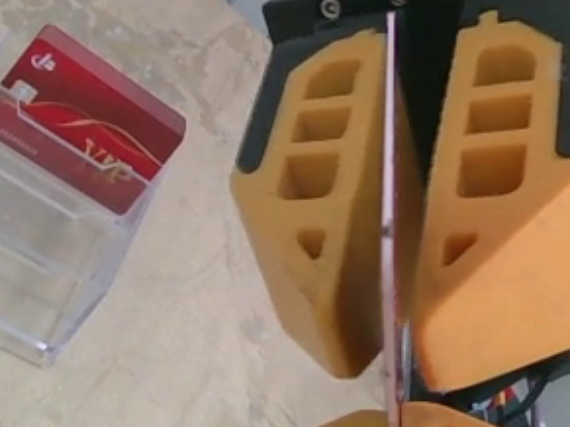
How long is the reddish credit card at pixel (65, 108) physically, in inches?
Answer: Around 3.4 inches
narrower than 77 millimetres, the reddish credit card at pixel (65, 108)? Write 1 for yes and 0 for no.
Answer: 1
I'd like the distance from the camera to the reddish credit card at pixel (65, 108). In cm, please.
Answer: Around 37.8 centimetres
